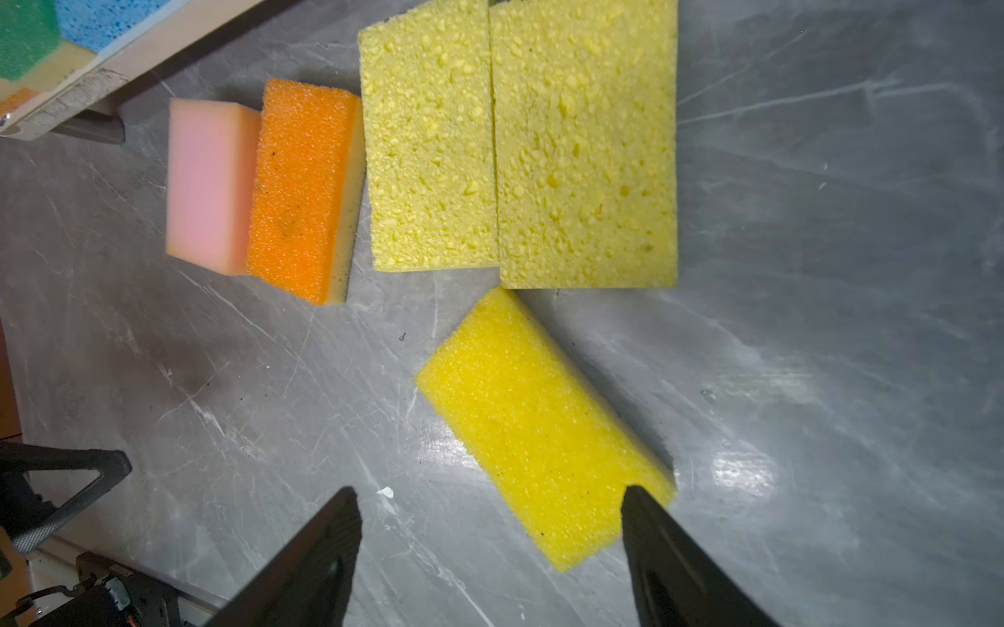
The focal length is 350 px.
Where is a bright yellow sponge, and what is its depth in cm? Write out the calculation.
Pixel: (545, 436)
Edges: (487, 472), (591, 387)
Span in the image = sqrt((591 - 487)^2 + (472 - 387)^2) = 134 px
True span ≈ 6.9 cm
Distance from the camera = focal length * true span / span in the image = 350 * 6.9 / 134 = 18.0 cm
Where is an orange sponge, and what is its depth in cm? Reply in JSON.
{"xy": [311, 149], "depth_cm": 20.3}
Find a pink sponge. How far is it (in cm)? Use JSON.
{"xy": [214, 129], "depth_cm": 21.9}
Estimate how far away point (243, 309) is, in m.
0.272
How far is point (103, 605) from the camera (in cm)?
36.7
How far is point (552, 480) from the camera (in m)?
0.169
